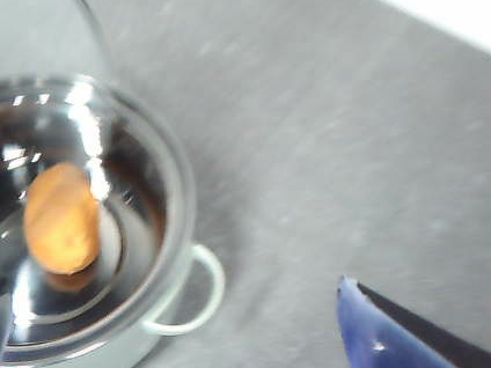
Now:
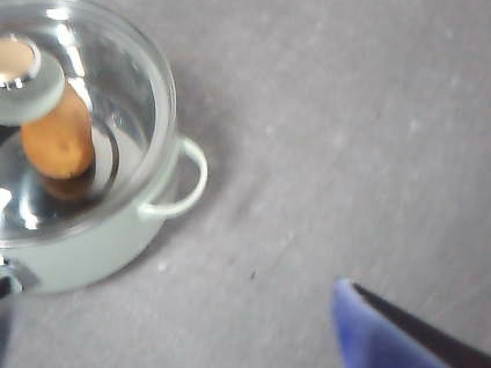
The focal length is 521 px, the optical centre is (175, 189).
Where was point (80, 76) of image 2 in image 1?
[90, 157]
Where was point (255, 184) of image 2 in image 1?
[267, 281]
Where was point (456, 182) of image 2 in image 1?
[480, 292]
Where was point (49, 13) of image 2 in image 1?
[62, 97]
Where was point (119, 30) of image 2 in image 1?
[136, 122]
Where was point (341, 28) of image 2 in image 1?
[362, 114]
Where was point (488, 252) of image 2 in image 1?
out of view
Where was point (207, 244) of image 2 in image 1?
[213, 347]
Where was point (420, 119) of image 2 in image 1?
[443, 219]
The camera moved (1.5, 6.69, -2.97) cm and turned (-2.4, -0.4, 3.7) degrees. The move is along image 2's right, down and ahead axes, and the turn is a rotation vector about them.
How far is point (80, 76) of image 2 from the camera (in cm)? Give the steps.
In image 1: (90, 157)
Lens distortion: small
Corrected for the turn = (90, 157) rotated by (2.4, 0.4, -3.7) degrees = (91, 141)
Parallax in y = 141 - 76 = 65 px
Pixels from centre = 141 - 189 = -48 px
Depth = (focal length × move down - pixels from centre × move ahead) / parallax = (521 × 6.69 - (-48) × (-2.97)) / 65 = (3485.49 - 142.56) / 65 = 3342.93 / 65 = 51.4 cm
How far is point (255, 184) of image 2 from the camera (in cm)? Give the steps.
In image 1: (267, 281)
Lens distortion: small
Corrected for the turn = (267, 281) rotated by (2.4, 0.4, -3.7) degrees = (275, 253)
Parallax in y = 253 - 184 = 69 px
Pixels from centre = 253 - 189 = 64 px
Depth = (focal length × move down - pixels from centre × move ahead) / parallax = (521 × 6.69 - 64 × (-2.97)) / 69 = (3485.49 - (-190.08)) / 69 = 3675.57 / 69 = 53.3 cm
